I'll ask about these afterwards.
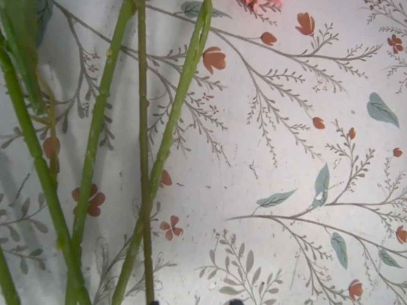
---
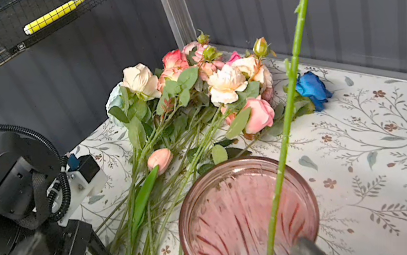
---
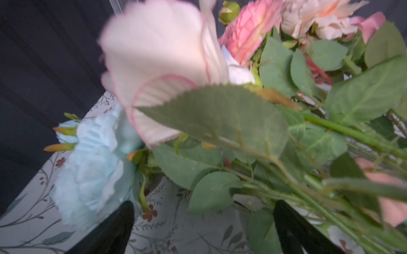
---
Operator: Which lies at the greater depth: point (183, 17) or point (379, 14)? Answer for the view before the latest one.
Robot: Point (183, 17) sits farther back.
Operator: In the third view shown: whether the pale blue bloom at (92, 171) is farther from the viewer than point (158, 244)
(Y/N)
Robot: N.
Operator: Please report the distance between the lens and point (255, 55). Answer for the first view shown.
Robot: Roughly 17.1 cm from the viewpoint.
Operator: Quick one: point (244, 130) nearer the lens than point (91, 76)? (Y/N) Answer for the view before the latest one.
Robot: Y.
